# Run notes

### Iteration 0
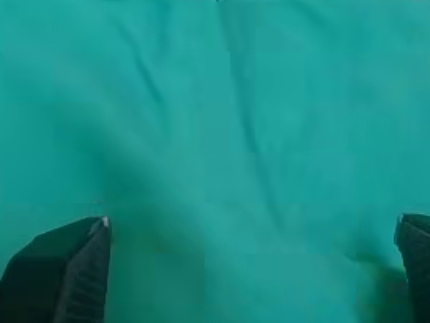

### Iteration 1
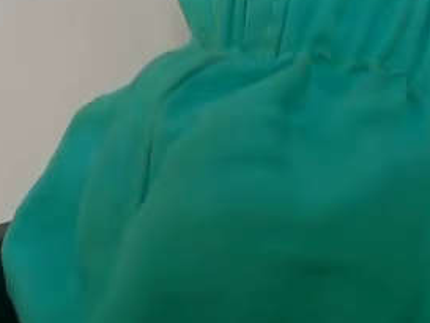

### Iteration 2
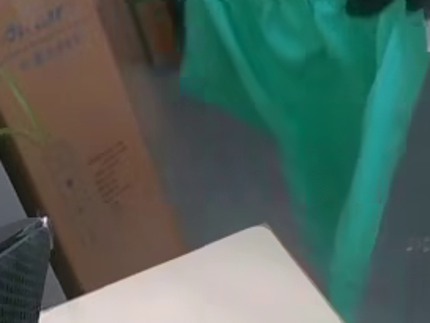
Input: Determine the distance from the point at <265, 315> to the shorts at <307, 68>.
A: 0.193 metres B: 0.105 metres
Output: A
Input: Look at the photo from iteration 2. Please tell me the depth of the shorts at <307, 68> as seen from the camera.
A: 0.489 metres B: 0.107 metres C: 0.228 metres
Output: A
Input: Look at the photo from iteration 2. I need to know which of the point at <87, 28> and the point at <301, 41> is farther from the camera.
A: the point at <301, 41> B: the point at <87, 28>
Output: B
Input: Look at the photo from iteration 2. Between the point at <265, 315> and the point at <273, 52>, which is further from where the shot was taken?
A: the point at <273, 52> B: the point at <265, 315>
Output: A
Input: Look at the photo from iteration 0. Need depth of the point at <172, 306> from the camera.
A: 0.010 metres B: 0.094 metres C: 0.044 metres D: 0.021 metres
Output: B
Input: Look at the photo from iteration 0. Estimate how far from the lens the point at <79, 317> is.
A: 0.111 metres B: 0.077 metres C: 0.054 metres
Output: B
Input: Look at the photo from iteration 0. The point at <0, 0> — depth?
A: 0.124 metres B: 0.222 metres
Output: A
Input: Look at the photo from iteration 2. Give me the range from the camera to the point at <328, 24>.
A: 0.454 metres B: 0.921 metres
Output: A
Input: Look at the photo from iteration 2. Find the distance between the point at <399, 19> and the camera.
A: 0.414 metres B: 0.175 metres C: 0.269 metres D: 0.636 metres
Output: A
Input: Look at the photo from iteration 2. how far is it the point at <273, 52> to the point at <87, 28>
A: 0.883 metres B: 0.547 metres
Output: A
